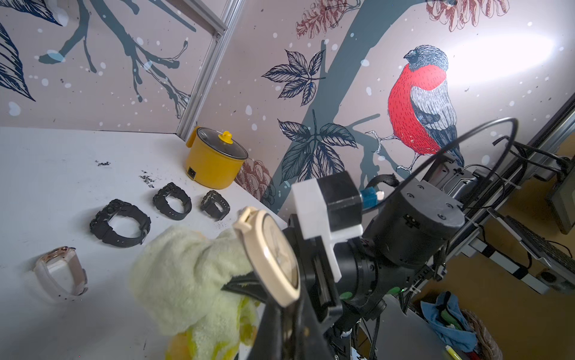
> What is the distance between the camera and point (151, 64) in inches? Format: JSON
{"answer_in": 24.3}
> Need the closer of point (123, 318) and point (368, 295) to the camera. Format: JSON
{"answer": "point (368, 295)"}
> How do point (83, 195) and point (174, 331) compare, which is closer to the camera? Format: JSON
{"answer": "point (174, 331)"}
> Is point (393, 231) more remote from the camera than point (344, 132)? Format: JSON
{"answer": false}
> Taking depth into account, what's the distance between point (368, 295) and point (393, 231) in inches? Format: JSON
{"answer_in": 2.9}
